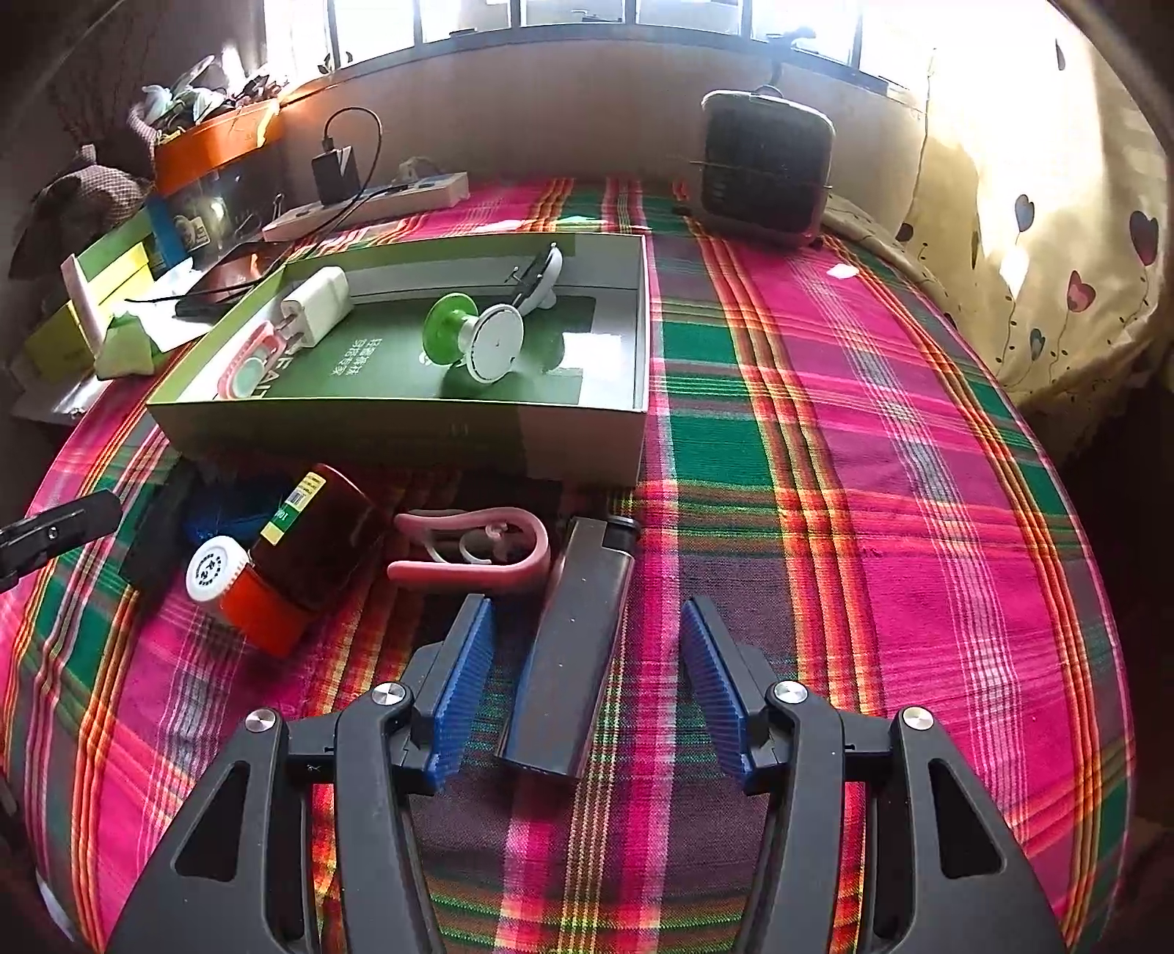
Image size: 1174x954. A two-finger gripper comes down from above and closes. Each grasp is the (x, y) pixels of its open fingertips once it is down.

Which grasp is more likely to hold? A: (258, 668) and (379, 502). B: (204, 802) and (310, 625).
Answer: A

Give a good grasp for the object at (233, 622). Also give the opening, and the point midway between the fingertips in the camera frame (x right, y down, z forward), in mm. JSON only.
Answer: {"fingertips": [[245, 659], [384, 498]], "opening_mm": 74, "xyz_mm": [-86, 27, 123]}

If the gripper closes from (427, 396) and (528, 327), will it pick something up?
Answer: Yes

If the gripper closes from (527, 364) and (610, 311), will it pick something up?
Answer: No

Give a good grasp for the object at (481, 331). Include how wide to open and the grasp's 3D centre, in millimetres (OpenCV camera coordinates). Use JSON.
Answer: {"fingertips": [[411, 385], [531, 328]], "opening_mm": 64, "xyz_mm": [-49, -62, 191]}

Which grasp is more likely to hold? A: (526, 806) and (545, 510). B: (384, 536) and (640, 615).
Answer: A

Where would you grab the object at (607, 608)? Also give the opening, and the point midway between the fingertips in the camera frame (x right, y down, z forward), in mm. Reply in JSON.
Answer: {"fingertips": [[471, 658], [687, 558]], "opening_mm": 69, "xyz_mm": [0, 32, 124]}

